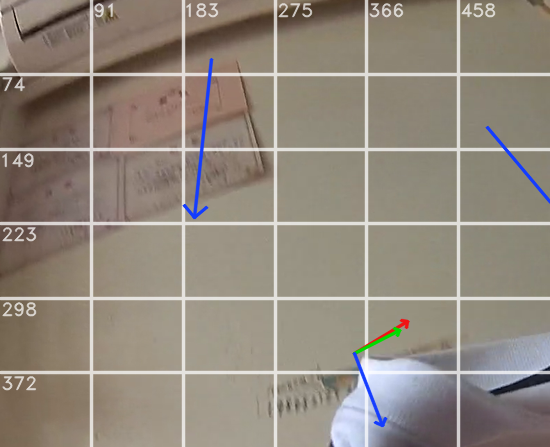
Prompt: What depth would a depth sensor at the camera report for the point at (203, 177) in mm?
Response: about 980 mm

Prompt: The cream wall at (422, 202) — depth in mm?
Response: about 838 mm

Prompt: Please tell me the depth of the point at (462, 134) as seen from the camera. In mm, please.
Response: about 931 mm

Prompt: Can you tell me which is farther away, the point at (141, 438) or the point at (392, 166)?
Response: the point at (392, 166)

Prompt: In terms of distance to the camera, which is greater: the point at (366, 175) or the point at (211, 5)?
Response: the point at (211, 5)

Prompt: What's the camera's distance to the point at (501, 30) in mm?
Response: about 1170 mm

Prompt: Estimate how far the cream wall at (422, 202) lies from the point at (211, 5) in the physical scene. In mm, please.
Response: about 839 mm

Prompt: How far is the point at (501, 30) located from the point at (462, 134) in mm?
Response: about 459 mm

